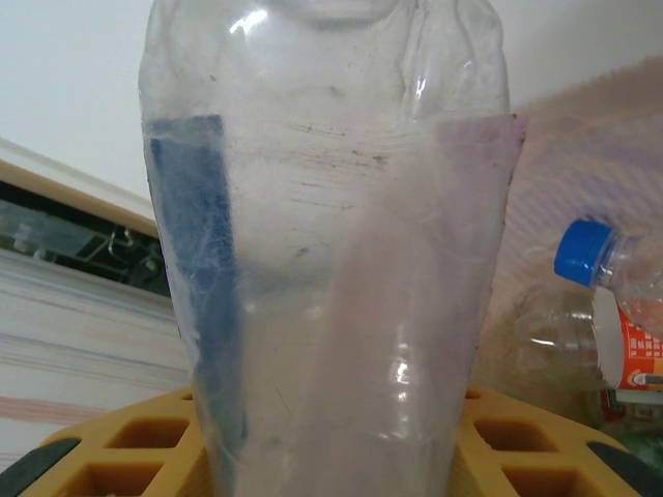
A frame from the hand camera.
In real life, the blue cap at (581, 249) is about 2.9 cm long.
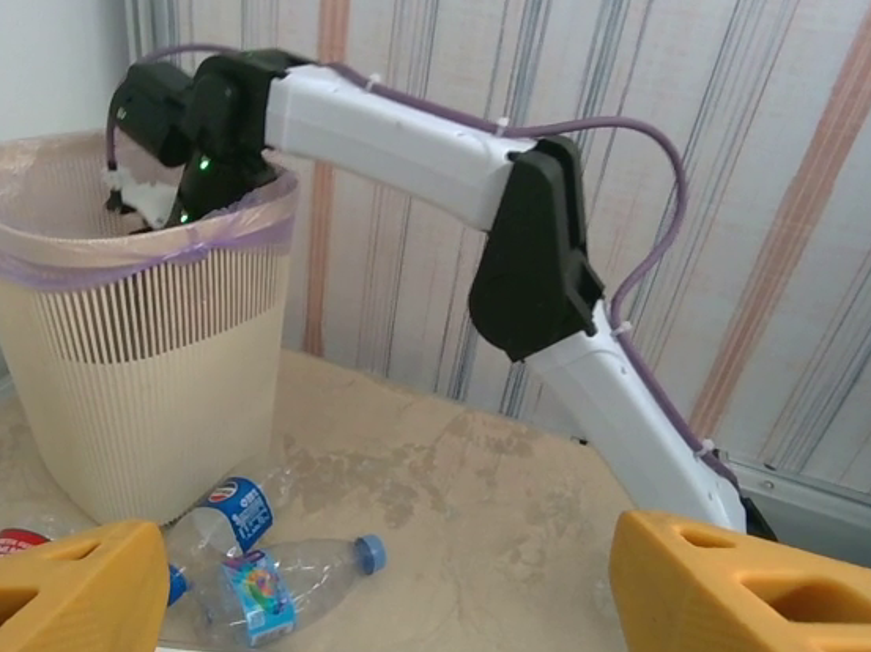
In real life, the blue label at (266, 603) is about 6.5 cm long.
